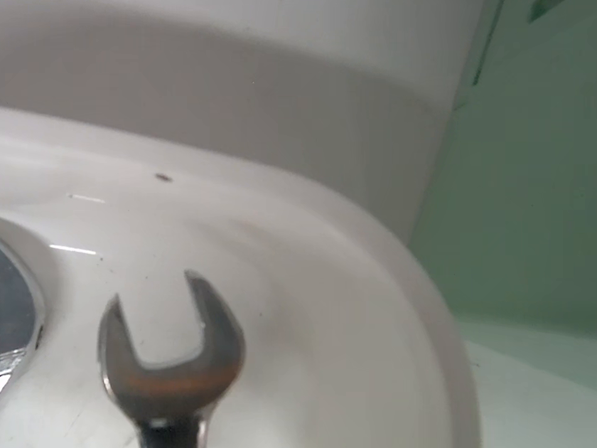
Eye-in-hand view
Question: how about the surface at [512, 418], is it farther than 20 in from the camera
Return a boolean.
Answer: false

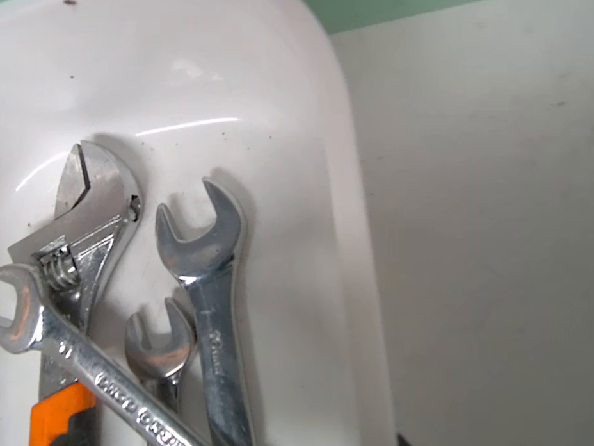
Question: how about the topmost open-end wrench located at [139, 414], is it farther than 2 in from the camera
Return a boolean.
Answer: true

